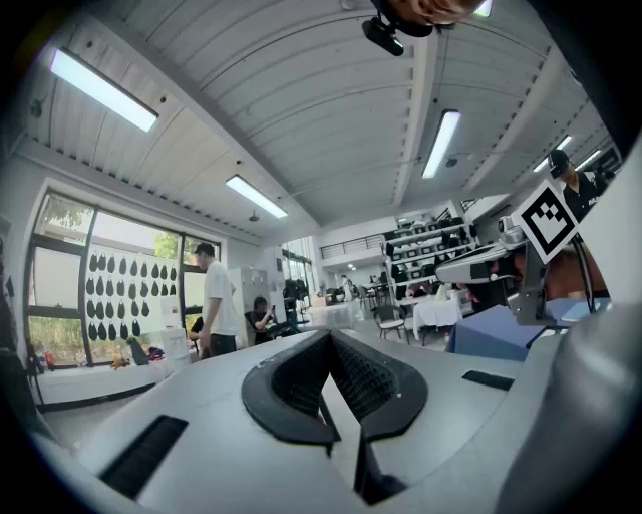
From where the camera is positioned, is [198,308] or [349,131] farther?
[198,308]

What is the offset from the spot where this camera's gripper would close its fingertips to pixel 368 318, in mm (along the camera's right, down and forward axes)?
(1102, 1534, 3496)

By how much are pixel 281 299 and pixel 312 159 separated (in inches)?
133.60

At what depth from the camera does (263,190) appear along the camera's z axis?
2243 millimetres

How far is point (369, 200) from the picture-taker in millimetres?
3138

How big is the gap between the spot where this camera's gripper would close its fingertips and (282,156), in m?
2.136

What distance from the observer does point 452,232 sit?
100.66 inches

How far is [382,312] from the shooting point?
248.3 cm

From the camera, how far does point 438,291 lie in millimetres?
1850

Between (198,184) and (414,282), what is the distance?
12.759 ft

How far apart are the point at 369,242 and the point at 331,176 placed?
359.3cm

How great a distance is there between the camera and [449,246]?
2.453m

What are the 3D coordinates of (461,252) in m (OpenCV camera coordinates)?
(2.641, -0.070, 2.341)

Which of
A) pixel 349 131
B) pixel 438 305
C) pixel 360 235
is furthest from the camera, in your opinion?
pixel 360 235

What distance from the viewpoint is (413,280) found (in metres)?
2.583

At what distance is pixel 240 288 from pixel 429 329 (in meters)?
3.654

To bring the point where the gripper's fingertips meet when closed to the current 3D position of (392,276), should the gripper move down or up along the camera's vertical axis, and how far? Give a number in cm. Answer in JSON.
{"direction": "down", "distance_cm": 32.3}

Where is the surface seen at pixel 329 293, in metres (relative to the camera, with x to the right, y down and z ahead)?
(0.204, 1.603, 6.357)

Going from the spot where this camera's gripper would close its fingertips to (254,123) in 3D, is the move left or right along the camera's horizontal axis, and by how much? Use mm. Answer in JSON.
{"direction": "left", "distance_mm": 725}

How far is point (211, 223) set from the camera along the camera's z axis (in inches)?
102.31

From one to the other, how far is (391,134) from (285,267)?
15.468 feet

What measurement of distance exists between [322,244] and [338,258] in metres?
0.819

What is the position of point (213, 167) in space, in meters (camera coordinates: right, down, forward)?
(-1.430, -1.142, 1.523)

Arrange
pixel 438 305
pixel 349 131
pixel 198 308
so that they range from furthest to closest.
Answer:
pixel 198 308, pixel 438 305, pixel 349 131

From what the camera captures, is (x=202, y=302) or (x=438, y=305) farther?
(x=202, y=302)

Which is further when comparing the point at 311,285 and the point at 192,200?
the point at 311,285

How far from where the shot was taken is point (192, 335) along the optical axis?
1.526 m
